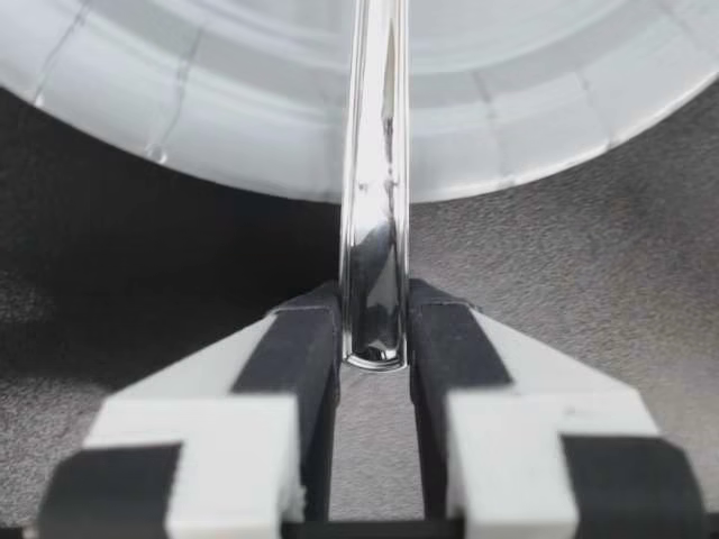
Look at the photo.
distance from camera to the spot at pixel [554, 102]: 0.15 m
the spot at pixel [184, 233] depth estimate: 0.15 m
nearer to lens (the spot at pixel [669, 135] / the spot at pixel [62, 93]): The spot at pixel [62, 93]
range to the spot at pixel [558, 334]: 0.18 m
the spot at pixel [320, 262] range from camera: 0.16 m
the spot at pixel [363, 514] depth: 0.18 m
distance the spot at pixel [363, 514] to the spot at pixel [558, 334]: 0.07 m
